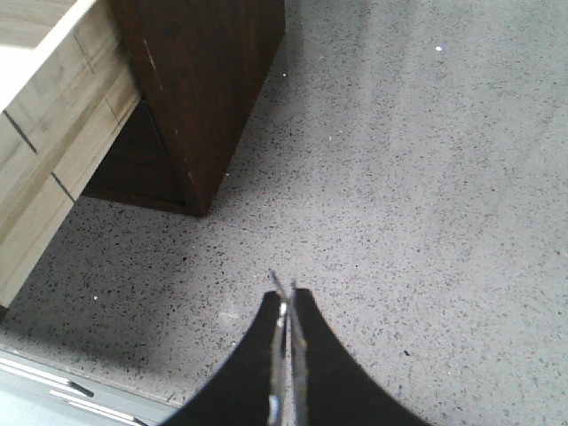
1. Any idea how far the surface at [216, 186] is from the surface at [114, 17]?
15.6 cm
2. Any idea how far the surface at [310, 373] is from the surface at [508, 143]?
35.1 cm
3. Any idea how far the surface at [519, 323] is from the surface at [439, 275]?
5.5 cm
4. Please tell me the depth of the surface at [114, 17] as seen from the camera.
20.7 cm
